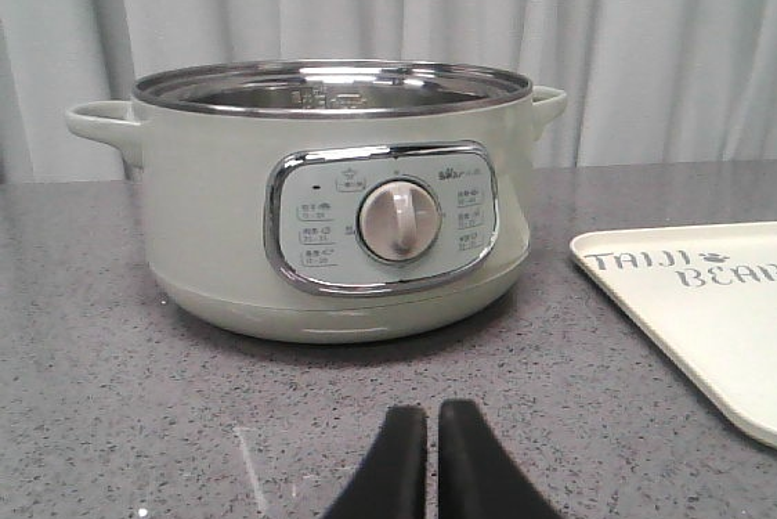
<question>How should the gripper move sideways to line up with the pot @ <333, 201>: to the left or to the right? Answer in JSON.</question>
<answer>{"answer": "left"}</answer>
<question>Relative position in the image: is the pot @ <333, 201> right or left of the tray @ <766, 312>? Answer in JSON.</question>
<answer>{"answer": "left"}</answer>
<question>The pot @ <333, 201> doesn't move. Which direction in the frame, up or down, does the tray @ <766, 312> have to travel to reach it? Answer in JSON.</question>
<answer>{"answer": "up"}</answer>
